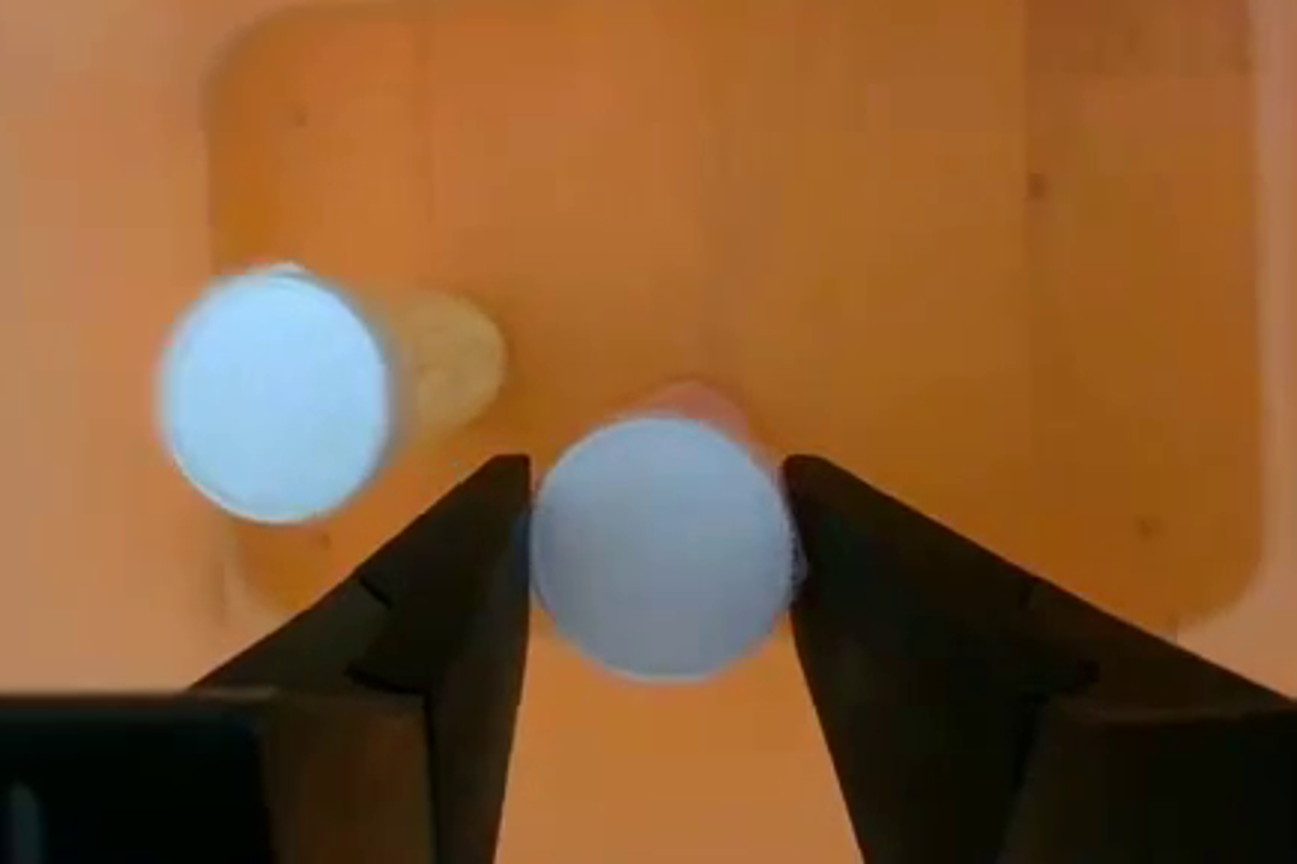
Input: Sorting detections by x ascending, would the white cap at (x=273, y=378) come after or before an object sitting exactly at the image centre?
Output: before
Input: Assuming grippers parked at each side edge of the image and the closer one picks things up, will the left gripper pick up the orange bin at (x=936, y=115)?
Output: no
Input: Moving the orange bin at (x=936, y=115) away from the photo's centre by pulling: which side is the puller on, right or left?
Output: right
